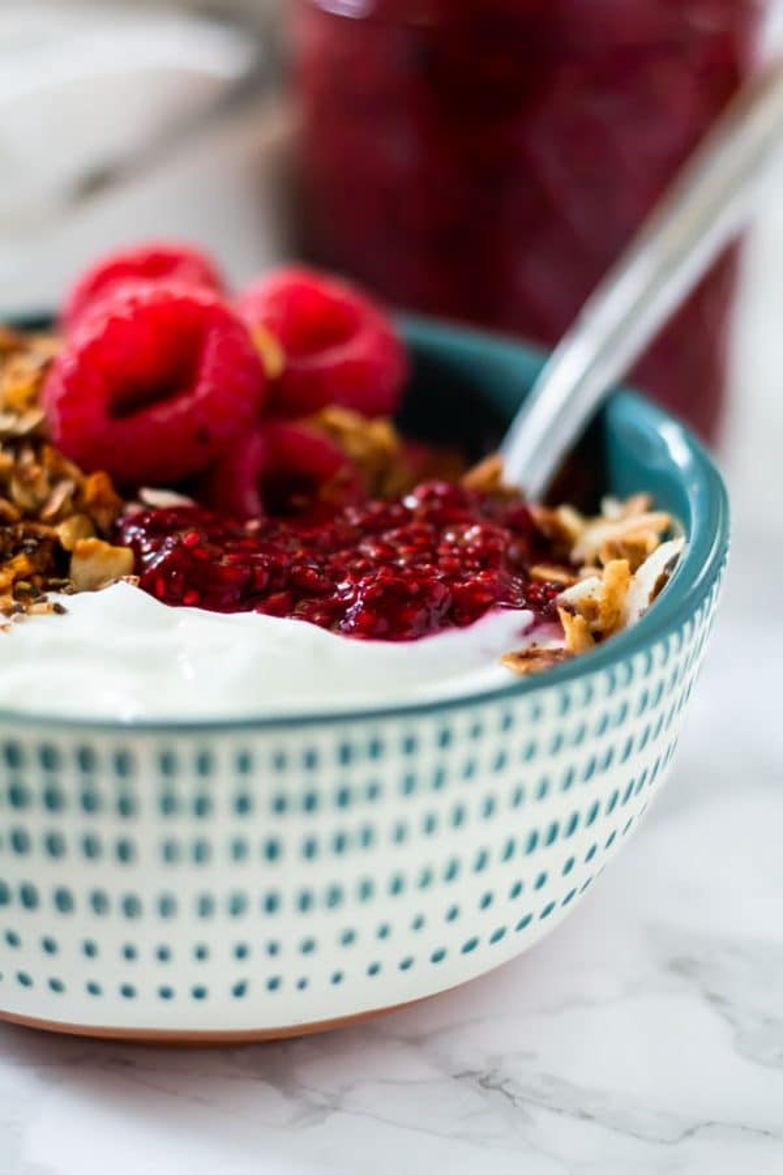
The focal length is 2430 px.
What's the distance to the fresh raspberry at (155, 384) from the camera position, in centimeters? About 24.8cm.
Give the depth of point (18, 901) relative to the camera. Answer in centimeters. About 19.8cm.
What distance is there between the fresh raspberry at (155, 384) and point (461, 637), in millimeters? About 50mm.
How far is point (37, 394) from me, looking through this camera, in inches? About 10.0in.
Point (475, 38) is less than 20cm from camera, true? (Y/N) N.
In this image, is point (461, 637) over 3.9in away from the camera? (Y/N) Y.
